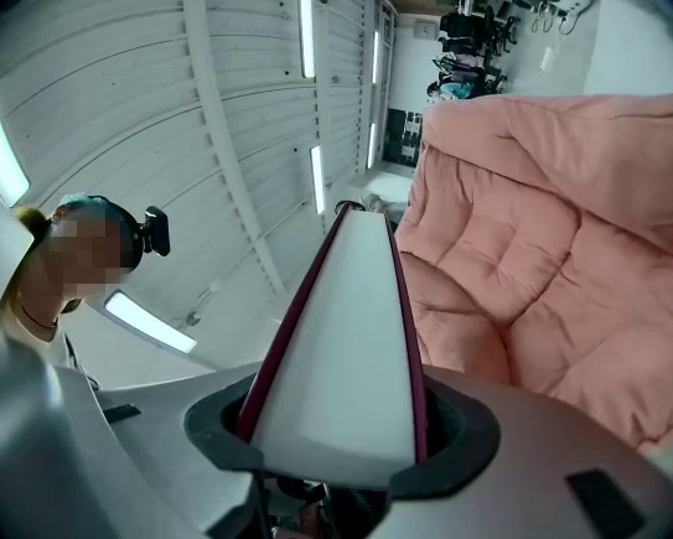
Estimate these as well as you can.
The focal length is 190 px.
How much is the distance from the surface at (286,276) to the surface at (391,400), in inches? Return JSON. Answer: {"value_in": 161.0}
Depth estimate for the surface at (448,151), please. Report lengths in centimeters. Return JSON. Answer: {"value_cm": 44.5}
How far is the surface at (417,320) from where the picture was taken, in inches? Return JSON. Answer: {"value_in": 20.9}
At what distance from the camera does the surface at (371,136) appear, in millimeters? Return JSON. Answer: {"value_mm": 4035}
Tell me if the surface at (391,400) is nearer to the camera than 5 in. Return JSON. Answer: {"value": true}
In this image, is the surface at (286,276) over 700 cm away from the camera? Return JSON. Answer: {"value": false}
